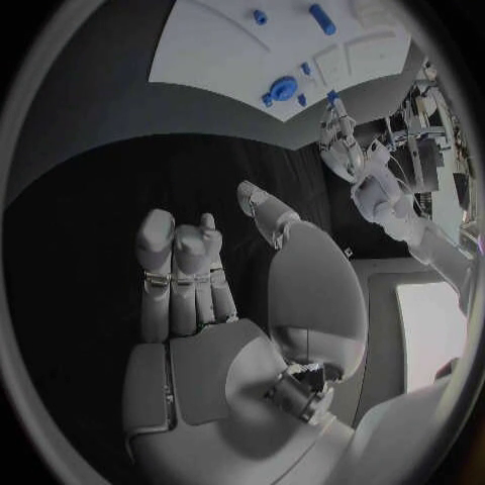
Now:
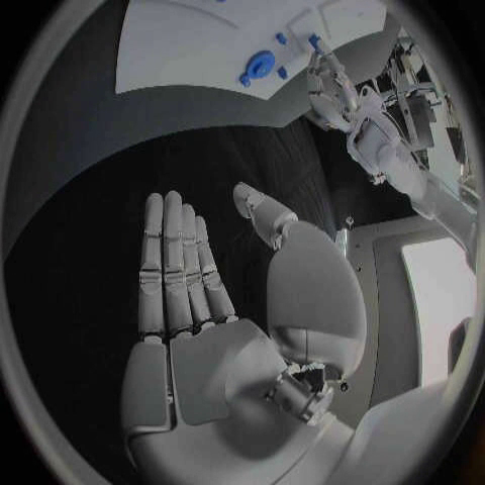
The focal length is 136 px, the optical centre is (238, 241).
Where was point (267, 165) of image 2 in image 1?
[274, 183]
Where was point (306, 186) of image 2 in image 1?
[310, 210]
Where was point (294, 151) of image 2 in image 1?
[302, 174]
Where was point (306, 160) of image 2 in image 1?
[313, 185]
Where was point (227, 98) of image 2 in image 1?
[248, 113]
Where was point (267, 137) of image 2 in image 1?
[278, 156]
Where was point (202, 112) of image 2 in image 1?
[223, 121]
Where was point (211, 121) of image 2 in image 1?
[229, 131]
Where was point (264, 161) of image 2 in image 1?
[272, 178]
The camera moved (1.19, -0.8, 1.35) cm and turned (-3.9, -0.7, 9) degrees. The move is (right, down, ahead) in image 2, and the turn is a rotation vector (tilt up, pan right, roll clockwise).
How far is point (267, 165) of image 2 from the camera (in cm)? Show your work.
In image 1: (274, 183)
Lens distortion: too large to triangulate
Depth ≈ 104.6 cm
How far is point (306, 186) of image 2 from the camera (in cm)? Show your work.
In image 1: (310, 210)
Lens distortion: too large to triangulate
Depth ≈ 165.8 cm
